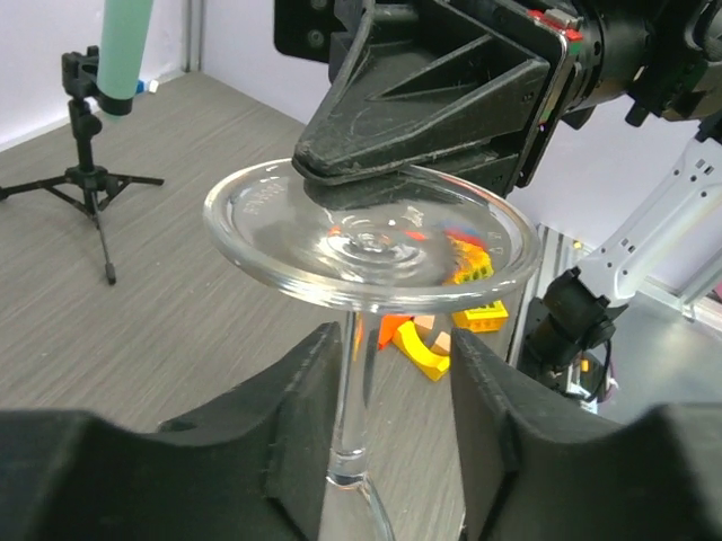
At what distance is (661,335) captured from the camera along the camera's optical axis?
2.478 ft

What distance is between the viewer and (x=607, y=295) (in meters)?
0.532

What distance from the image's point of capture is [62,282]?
0.550 meters

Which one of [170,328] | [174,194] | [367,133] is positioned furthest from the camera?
[174,194]

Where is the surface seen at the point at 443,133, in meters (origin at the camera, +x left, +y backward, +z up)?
(-0.023, -0.132, 0.038)

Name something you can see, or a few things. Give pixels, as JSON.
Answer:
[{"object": "stem", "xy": [350, 384]}]

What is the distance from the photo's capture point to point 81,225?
2.002 feet

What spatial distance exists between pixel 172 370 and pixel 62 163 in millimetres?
357

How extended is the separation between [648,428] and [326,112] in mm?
111

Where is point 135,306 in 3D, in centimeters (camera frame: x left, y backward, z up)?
(24.4, -55.2, -3.9)

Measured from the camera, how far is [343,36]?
0.659ft

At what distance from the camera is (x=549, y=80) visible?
0.144m

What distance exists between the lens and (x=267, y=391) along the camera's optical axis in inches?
3.63

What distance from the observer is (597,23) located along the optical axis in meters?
0.193

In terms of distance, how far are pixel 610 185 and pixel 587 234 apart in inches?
4.21

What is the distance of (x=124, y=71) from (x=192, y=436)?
47.4 centimetres

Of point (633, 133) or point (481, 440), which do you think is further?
point (633, 133)

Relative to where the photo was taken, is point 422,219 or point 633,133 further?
point 633,133
